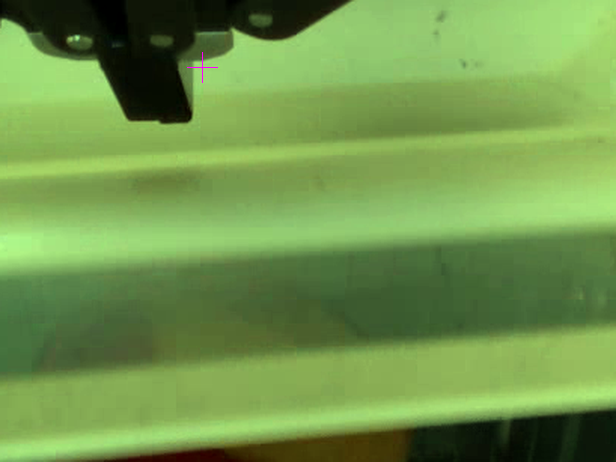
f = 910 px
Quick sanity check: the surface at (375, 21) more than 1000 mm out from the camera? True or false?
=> false
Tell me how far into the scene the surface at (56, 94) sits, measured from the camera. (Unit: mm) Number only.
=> 454
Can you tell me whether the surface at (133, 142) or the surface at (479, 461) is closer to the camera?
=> surface at (133, 142)
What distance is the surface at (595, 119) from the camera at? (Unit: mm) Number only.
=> 507
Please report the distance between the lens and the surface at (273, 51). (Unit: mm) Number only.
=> 455
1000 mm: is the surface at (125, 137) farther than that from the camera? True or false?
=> false
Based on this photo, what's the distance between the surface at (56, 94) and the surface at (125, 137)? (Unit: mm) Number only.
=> 41
